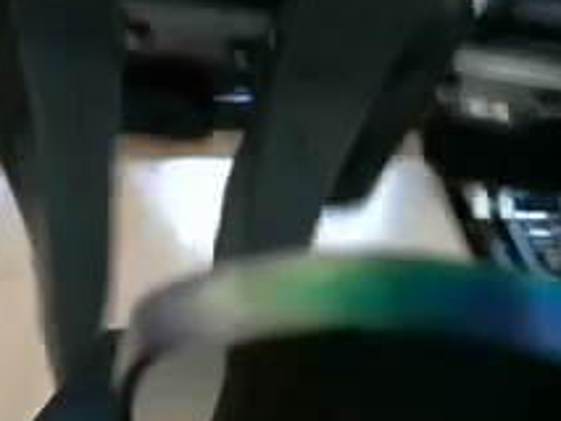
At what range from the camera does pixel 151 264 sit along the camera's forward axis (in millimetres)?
426

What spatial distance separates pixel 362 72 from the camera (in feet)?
0.510

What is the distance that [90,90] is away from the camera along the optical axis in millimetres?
143

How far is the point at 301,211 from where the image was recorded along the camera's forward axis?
0.480ft

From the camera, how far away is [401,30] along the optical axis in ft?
0.516

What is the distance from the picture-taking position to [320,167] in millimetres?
149

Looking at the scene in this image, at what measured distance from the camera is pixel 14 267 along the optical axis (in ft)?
1.370

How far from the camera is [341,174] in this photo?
6.12 inches

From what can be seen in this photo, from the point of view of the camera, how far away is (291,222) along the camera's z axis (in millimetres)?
145
